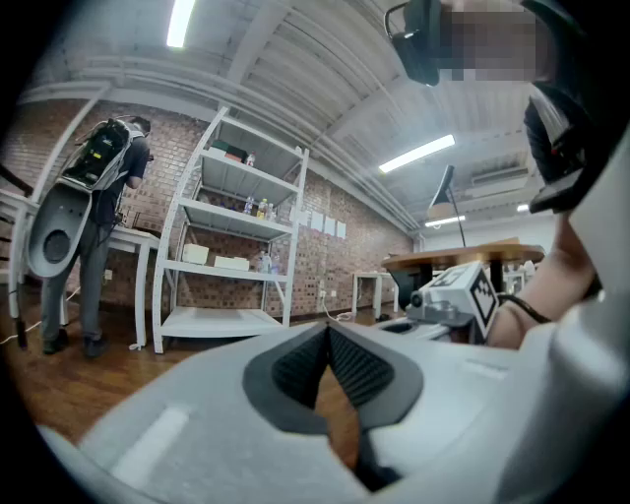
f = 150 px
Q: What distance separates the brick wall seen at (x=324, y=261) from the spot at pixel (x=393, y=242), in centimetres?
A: Straight line: 238.9 centimetres.
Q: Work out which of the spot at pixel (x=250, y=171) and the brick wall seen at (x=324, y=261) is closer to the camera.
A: The spot at pixel (x=250, y=171) is nearer the lens.
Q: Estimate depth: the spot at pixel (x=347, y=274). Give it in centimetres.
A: Roughly 244.4 centimetres.
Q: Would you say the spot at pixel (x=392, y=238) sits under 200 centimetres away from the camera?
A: nope
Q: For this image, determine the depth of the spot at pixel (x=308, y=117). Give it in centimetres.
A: It's 176.7 centimetres away.
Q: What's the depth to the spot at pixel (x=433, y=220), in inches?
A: It's 141.6 inches away.
